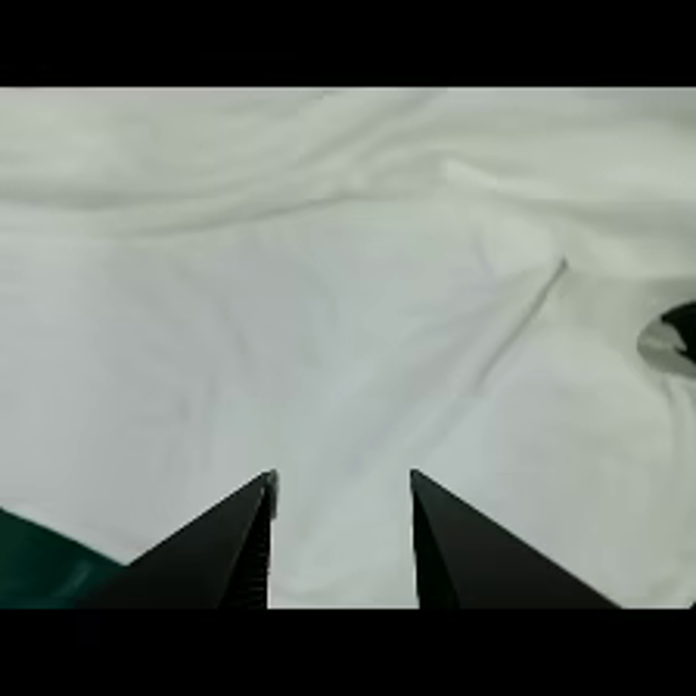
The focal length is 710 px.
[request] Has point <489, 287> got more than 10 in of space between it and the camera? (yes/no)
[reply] yes
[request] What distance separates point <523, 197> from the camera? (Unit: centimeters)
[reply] 39.7 cm
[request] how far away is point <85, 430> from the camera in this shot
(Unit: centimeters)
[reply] 52.7 cm
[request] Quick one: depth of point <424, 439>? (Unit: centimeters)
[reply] 42.3 cm
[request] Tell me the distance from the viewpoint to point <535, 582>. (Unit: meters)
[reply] 0.109 m
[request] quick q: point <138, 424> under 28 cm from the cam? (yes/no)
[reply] no
